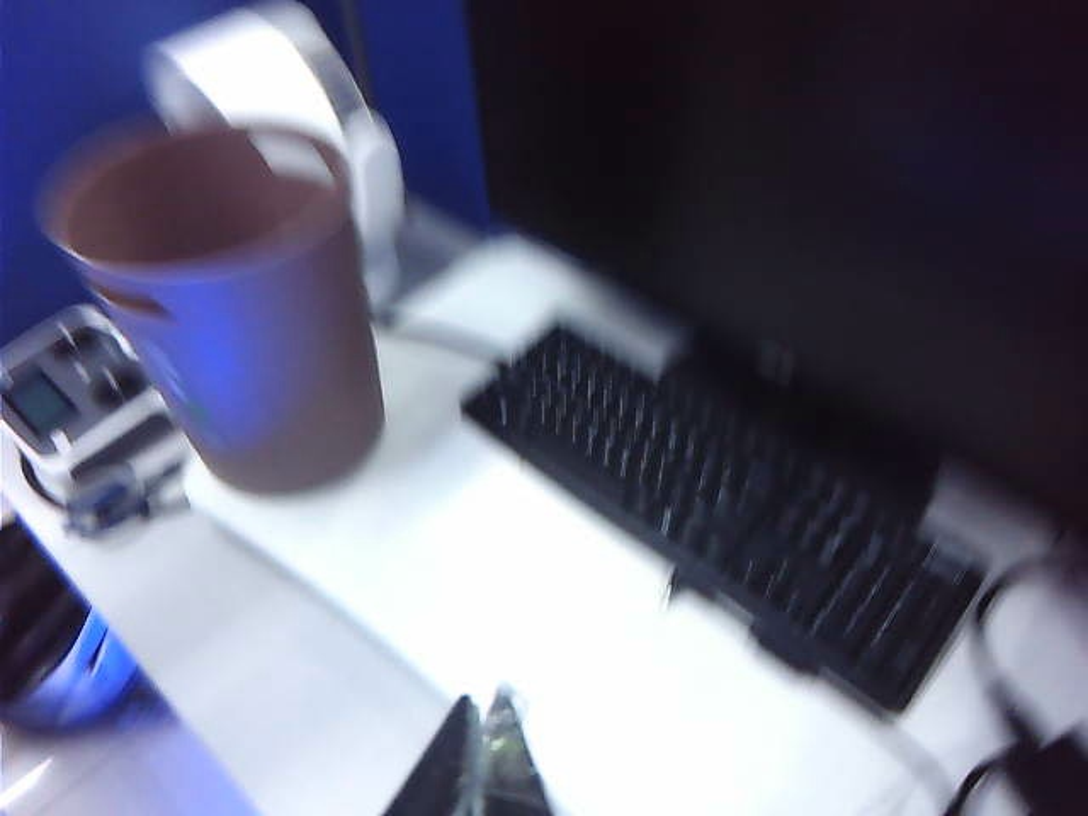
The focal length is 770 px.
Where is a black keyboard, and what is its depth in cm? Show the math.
Pixel: (772, 527)
Endpoints: (499, 367), (945, 641)
Apparent size = sqrt((945 - 499)^2 + (641 - 367)^2) = 523 px
Physical size: about 44.3 cm
Distance from the camera = focal length * physical size / apparent size = 770 * 44.3 / 523 = 65.2 cm
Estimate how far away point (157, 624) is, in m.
0.628
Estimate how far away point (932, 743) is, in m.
0.544
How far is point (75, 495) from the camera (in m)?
0.713
